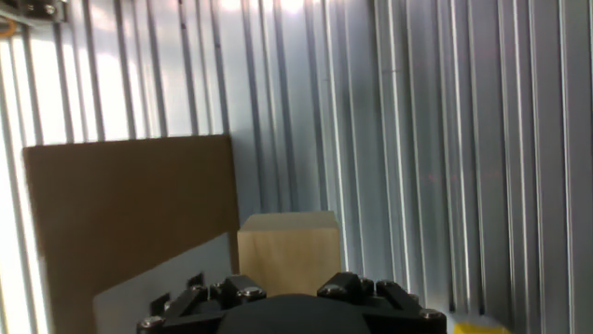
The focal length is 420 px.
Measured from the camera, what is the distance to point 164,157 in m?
0.427

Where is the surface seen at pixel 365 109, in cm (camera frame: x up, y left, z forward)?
(7.5, -9.1, 54.8)

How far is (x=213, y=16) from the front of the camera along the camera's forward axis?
1.761 ft

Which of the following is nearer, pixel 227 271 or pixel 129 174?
pixel 129 174

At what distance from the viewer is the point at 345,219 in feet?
1.841

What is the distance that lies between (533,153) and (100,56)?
573mm

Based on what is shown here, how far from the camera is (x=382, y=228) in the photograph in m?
0.562

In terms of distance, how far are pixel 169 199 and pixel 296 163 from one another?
18.3cm

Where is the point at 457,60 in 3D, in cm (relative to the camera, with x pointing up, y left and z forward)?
(13.8, -20.7, 54.2)

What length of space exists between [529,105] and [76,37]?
0.585 meters

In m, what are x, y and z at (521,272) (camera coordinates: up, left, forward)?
(-0.142, -0.302, 0.567)

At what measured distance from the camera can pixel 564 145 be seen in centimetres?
55.1

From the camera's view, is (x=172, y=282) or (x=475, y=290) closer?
(x=172, y=282)

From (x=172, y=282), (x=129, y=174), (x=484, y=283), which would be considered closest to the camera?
(x=129, y=174)

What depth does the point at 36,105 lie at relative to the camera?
542 millimetres

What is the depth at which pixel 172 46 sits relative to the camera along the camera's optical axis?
53.8 cm

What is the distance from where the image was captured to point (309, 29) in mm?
539

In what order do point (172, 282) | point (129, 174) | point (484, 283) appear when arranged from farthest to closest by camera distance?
point (484, 283), point (172, 282), point (129, 174)

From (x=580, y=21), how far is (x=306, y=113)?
0.368 metres

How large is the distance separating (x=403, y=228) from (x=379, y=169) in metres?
0.086

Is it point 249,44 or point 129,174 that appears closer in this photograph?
point 129,174

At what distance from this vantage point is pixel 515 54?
0.542 m

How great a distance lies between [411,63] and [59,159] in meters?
0.416
